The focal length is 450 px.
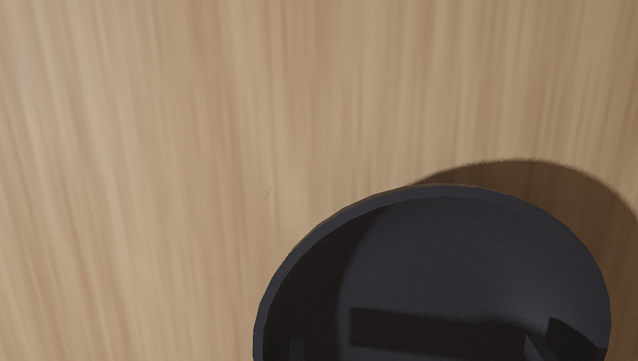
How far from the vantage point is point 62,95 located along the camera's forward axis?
136mm

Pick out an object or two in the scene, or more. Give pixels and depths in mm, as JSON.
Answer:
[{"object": "bowl", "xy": [435, 283], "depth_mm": 155}]

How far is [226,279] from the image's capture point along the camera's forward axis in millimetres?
158

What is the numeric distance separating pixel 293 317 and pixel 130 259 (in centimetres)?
6.0

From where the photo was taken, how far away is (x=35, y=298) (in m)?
0.16

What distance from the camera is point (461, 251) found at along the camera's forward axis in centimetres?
15.1

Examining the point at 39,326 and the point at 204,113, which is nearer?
the point at 204,113

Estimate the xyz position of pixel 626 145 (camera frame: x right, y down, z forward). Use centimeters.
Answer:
(9.7, -1.1, 14.3)

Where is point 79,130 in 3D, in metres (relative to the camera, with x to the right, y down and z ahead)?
(-0.074, -0.016, 0.140)

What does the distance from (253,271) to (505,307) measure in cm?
8.9

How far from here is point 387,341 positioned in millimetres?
163

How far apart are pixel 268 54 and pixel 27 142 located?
0.08 m

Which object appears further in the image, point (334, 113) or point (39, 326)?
point (39, 326)

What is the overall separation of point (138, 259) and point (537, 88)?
0.14 metres

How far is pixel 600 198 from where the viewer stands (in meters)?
0.15

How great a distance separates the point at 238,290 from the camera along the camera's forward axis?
0.524 ft

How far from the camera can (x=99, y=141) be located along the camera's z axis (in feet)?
0.46
